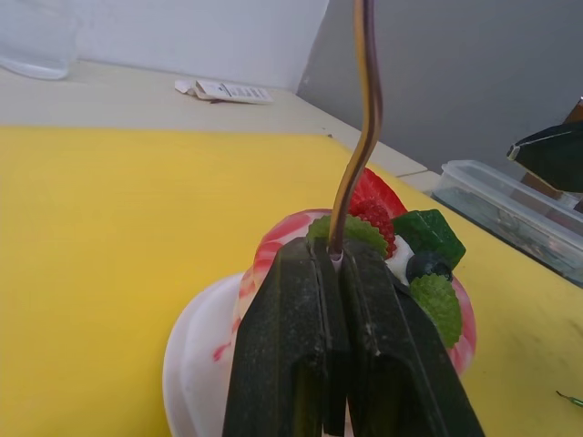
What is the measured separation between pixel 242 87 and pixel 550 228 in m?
0.50

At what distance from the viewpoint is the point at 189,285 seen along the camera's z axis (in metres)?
0.18

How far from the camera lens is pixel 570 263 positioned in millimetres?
375

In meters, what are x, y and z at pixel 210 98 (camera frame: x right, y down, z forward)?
(-0.118, -0.181, 0.539)

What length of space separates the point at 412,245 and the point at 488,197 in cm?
35.4

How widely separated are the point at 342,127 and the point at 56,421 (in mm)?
680

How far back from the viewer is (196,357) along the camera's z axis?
13.2 cm

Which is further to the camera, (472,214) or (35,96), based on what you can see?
(472,214)

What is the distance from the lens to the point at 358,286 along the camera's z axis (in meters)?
0.07

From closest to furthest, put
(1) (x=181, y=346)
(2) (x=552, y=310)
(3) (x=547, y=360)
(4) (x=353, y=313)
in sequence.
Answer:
(4) (x=353, y=313)
(1) (x=181, y=346)
(3) (x=547, y=360)
(2) (x=552, y=310)

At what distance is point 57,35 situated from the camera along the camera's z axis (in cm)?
38.5

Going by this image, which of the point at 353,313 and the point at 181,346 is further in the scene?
the point at 181,346

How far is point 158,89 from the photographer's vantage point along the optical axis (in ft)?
1.65

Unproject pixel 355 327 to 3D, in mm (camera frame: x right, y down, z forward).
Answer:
(11, 18, 61)

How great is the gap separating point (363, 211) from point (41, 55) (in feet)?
1.40

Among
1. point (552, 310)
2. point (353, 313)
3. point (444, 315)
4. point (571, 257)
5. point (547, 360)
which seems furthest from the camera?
point (571, 257)

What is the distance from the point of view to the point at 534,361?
227 millimetres

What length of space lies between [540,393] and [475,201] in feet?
0.87

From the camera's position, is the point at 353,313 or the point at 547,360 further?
the point at 547,360

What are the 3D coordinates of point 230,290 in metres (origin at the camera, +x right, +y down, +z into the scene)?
(-0.027, 0.033, 0.165)

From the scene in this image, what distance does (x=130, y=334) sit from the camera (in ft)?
0.47

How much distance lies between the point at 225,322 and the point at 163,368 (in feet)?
0.10

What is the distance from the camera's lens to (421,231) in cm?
11.8
